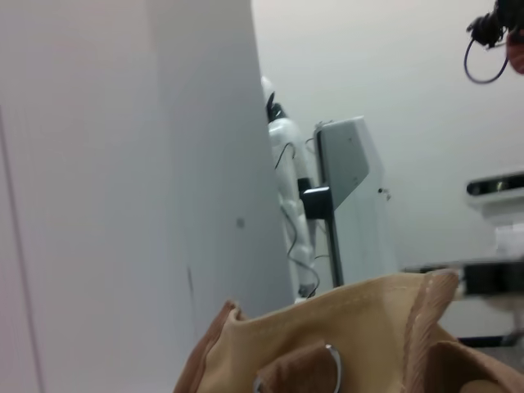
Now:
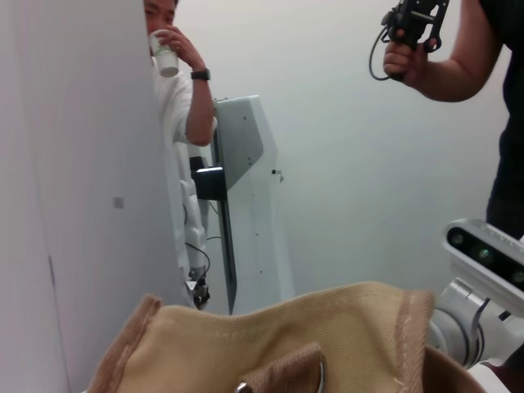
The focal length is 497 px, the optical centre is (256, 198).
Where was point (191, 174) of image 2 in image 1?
[299, 195]
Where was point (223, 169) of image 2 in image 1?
[329, 188]
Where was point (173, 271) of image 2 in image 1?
[287, 285]
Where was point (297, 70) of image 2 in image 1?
[402, 89]
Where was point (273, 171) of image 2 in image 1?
[380, 190]
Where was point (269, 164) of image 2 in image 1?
[375, 183]
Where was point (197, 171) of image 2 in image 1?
[305, 192]
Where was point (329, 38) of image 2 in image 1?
[434, 54]
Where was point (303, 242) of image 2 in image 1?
[413, 260]
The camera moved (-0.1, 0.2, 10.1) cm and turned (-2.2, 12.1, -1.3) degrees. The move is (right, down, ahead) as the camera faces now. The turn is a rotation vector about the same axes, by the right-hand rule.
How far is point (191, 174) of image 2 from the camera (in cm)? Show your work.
Match in image 1: (299, 195)
Lens distortion: small
Without the rotation = (299, 195) rotated by (2.2, -12.1, 1.3) degrees = (194, 176)
Disparity in x = 194 - 191 = 3 px, too small to triangulate
Depth by eye ≈ 210.0 cm
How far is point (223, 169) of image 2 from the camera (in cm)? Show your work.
Match in image 1: (329, 188)
Lens distortion: small
Without the rotation = (329, 188) rotated by (2.2, -12.1, 1.3) degrees = (224, 169)
Disparity in x = 224 - 223 = 1 px, too small to triangulate
Depth by eye ≈ 206.0 cm
